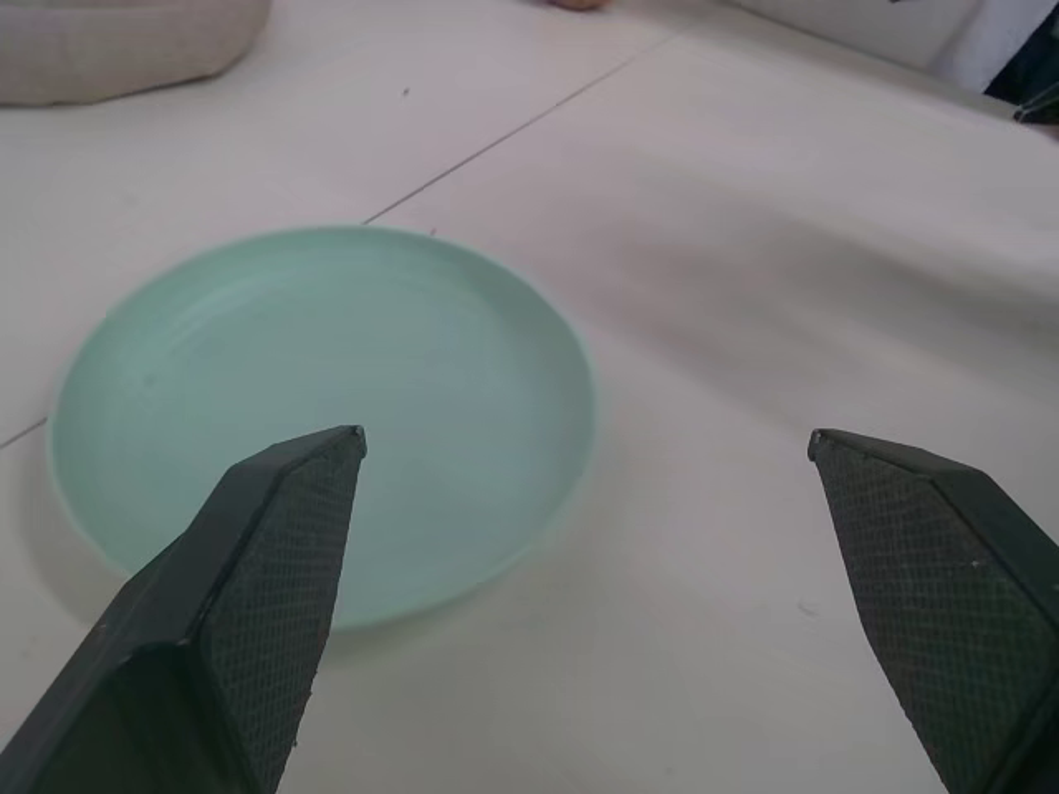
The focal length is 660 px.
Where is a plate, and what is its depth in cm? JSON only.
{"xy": [285, 334], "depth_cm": 27.4}
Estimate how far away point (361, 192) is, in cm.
35.8
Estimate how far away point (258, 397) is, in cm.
25.2
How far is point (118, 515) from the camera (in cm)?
20.4
